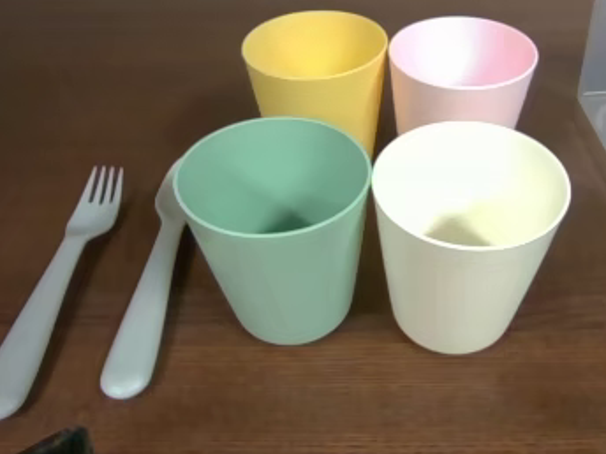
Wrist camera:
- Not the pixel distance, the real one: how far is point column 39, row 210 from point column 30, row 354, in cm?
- About 11.6cm
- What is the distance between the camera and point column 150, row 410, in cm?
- About 25.7cm
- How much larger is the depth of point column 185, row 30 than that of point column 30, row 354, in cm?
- About 25.1cm
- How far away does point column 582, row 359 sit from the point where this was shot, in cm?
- About 24.7cm
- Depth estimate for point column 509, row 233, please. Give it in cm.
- About 25.3cm
